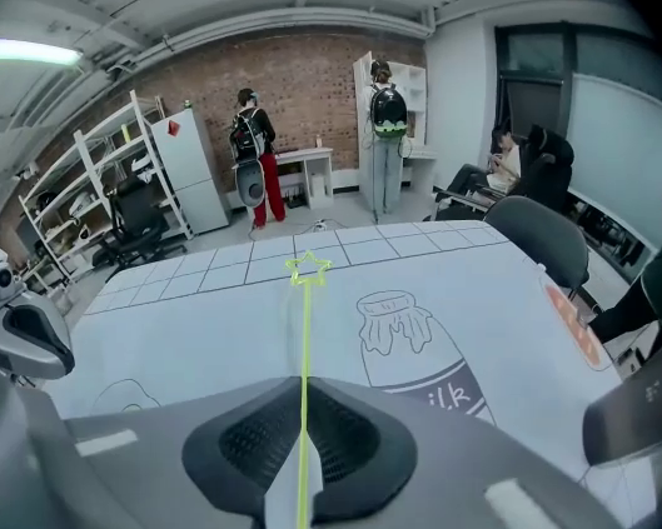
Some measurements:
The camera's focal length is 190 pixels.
Operator: Determine whether the milk bottle at (413, 332) is positioned at a distance of less than 0.11 m from the camera. True or false?
Robot: false
Operator: farther from camera: the surface at (461, 332) or the surface at (222, 153)?
Robot: The surface at (222, 153) is the farther one.
Operator: Say the depth of the surface at (279, 245). Report lengths in metres. No need to be exact.
Robot: Maybe 0.29 m.
Operator: Could you tell me how far apart the milk bottle at (413, 332) and the surface at (363, 208) really are in metres? No need to be exact.
Robot: Straight line: 2.60 m.
Operator: Which of the surface at (152, 138) and the surface at (203, 269) is the camera farther from?
Robot: The surface at (152, 138), by depth.
Operator: Say the depth of the surface at (363, 208). Report lengths in metres. No need to be exact.
Robot: 2.59 m, roughly.
